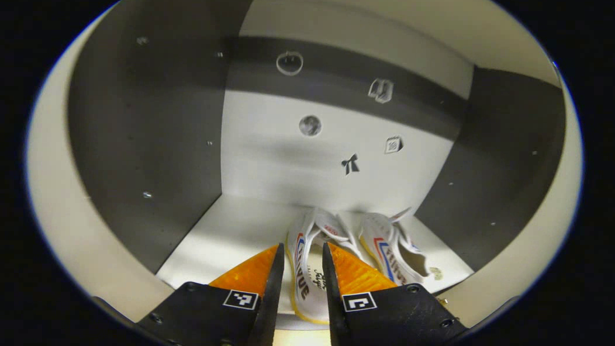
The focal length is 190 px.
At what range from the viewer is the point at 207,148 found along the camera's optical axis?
0.288 m

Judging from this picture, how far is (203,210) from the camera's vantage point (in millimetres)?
302

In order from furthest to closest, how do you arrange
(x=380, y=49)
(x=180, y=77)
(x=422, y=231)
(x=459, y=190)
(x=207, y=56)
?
1. (x=422, y=231)
2. (x=459, y=190)
3. (x=380, y=49)
4. (x=207, y=56)
5. (x=180, y=77)

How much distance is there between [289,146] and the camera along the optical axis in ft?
1.124

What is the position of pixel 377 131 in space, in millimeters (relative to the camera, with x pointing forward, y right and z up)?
(315, 128, 86)

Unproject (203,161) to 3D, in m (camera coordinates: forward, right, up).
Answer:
(0.283, -0.178, 0.022)

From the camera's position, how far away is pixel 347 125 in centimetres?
31.2

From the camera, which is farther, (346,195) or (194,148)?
(346,195)

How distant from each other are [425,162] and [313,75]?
0.306 m

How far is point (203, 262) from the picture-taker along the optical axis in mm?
197

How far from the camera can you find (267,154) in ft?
1.158

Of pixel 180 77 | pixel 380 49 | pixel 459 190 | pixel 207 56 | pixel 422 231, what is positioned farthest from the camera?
pixel 422 231

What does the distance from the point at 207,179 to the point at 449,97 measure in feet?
1.653

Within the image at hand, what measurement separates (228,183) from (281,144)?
168mm

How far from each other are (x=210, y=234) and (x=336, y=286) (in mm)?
245

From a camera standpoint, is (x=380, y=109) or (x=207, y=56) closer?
(x=207, y=56)

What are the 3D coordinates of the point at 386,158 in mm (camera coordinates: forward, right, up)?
(350, 159, 33)

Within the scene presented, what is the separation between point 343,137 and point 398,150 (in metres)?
0.120

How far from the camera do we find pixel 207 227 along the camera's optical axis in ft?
0.883

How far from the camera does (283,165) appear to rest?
36.9 cm

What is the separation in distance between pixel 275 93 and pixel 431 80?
28.4 cm

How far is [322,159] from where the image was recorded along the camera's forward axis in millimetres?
358

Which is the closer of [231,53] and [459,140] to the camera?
[231,53]
